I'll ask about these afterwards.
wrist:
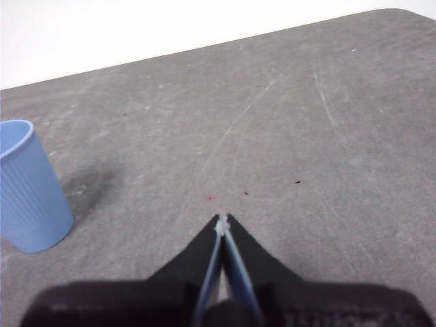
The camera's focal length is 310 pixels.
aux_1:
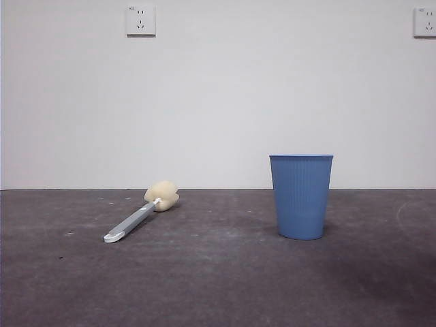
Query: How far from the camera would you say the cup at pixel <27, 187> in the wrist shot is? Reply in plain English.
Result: Roughly 25.4 cm from the viewpoint.
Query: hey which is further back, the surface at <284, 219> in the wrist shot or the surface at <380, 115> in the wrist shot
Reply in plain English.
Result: The surface at <380, 115> in the wrist shot is further.
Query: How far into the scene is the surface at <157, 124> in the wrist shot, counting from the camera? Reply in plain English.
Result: Estimated at 45.0 cm.
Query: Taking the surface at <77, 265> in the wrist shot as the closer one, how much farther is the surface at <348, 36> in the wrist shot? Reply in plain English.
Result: Roughly 32.0 cm.
